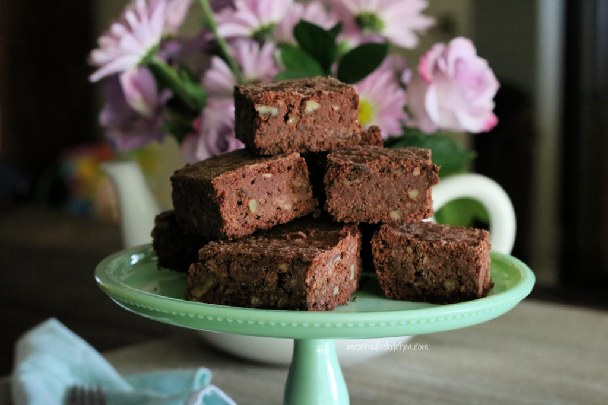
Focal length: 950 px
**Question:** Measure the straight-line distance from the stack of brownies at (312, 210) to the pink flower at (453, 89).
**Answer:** 11.7 centimeters.

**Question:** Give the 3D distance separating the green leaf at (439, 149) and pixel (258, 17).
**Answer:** 14.0 centimeters.

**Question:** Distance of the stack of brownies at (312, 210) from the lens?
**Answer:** 53.7 centimeters.

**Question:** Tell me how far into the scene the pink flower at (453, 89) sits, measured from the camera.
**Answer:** 57.3 centimeters.

